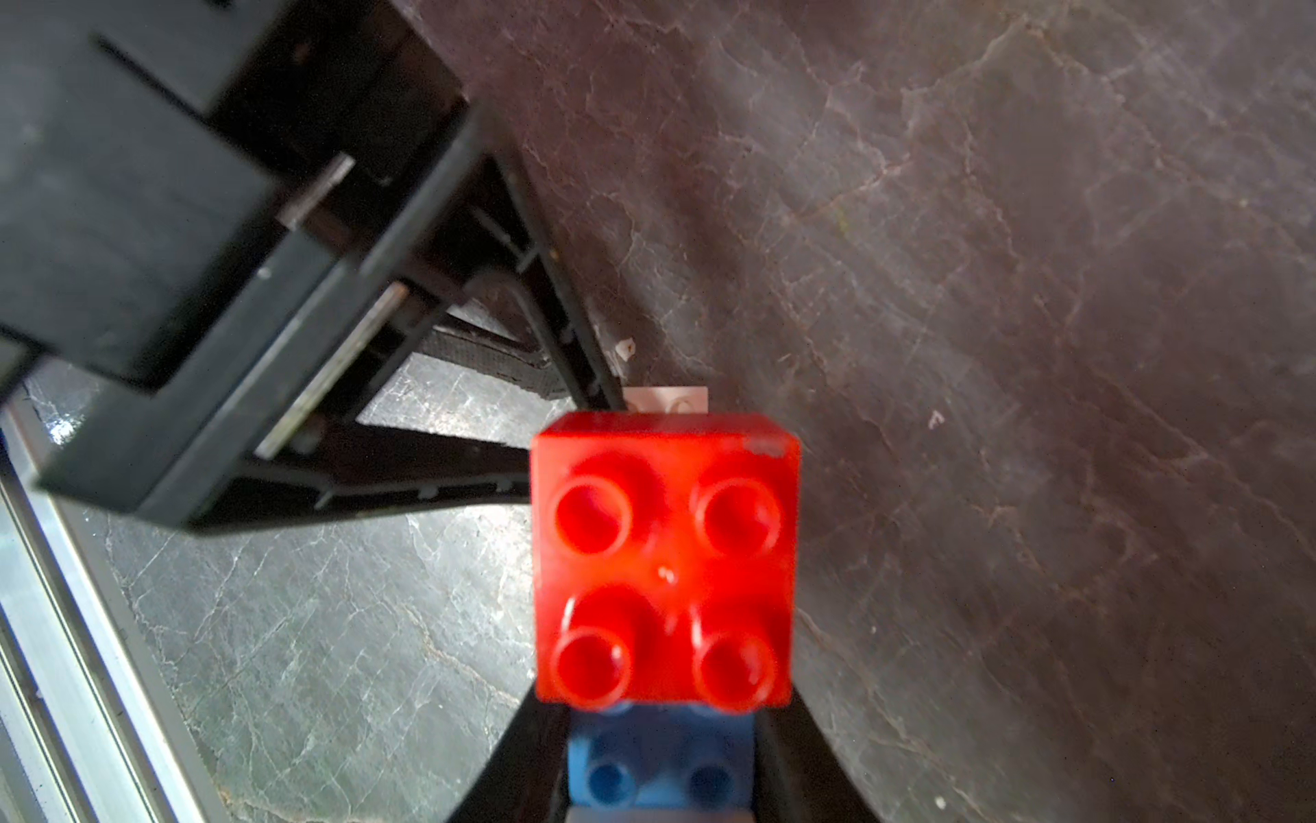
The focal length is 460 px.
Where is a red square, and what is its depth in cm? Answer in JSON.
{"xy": [683, 564], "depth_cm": 5.9}
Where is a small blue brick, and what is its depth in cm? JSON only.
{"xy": [646, 756], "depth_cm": 7.4}
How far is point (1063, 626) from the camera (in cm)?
14.4
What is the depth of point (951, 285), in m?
0.151
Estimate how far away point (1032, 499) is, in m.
0.146
